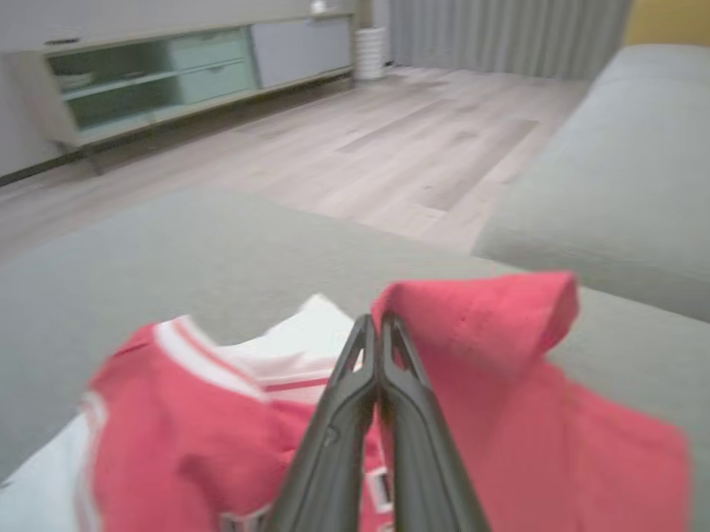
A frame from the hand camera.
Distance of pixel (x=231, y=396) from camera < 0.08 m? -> No.
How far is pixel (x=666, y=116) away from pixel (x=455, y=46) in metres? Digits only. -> 3.15
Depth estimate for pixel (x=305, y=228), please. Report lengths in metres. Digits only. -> 0.42
